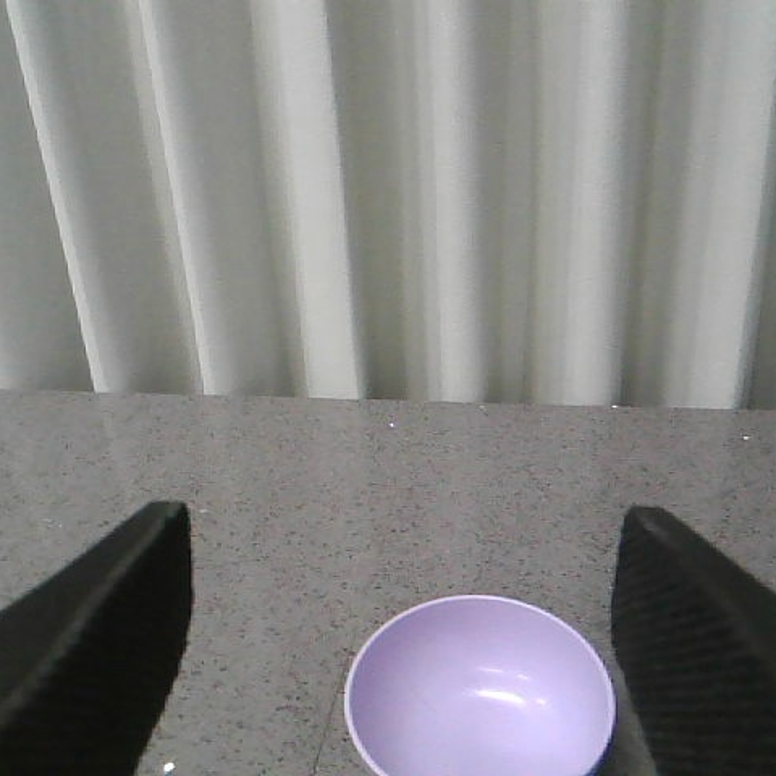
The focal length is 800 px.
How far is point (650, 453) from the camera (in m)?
0.713
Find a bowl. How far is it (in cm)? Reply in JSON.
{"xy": [472, 686], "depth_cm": 45.5}
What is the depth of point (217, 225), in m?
0.795
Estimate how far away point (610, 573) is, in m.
0.571
